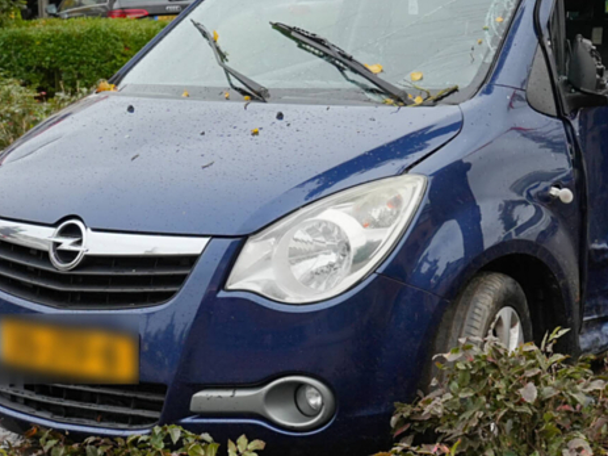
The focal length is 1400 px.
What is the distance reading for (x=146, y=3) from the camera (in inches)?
1048

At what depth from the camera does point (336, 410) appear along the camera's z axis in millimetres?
3692

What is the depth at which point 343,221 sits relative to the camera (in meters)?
3.71

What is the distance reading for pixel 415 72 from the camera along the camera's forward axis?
440 cm

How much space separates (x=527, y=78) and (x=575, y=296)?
69 cm

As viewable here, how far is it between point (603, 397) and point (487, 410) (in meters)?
0.53

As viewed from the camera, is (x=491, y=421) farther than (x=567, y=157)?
No

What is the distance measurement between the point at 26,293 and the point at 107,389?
0.37 metres

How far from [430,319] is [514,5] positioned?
4.17 ft

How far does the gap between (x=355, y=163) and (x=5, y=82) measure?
34.5 ft

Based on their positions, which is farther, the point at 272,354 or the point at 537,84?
the point at 537,84

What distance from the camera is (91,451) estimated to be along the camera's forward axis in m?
3.70

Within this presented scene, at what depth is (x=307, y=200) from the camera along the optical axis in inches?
146

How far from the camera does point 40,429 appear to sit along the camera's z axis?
3.93m

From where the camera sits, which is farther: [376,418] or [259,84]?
[259,84]

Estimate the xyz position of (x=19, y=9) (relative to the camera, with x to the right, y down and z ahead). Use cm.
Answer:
(-367, -281, 1820)

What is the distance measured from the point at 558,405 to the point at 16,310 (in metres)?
1.52

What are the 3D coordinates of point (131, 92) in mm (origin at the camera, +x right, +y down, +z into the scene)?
(-597, -470, 4895)

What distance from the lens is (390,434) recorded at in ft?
12.3

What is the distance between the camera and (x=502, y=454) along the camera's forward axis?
344cm

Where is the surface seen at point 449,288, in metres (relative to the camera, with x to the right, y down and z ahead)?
(0.40, 0.16, 3.79)
